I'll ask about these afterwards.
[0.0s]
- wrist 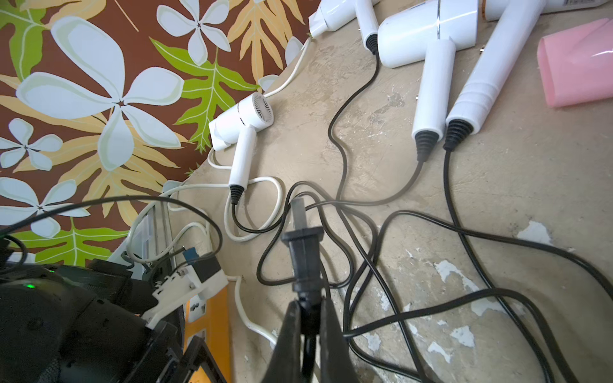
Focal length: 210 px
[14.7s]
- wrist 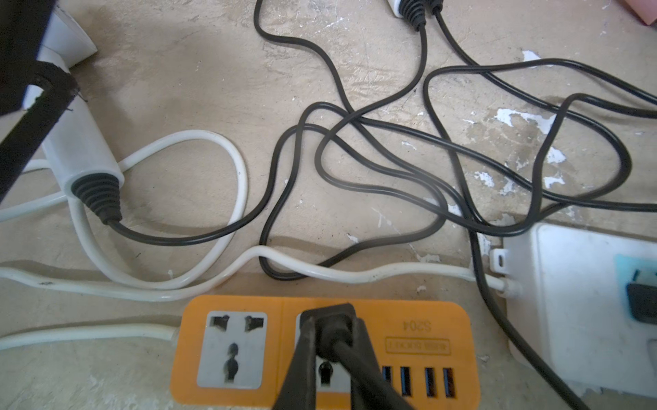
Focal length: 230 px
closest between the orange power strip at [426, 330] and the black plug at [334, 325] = The black plug.
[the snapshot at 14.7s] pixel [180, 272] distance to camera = 16 cm.
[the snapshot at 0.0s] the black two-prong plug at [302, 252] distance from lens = 9 cm.
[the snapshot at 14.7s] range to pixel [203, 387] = 12 cm.
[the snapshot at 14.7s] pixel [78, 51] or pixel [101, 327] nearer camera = Pixel [101, 327].
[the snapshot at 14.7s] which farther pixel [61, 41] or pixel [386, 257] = Pixel [61, 41].
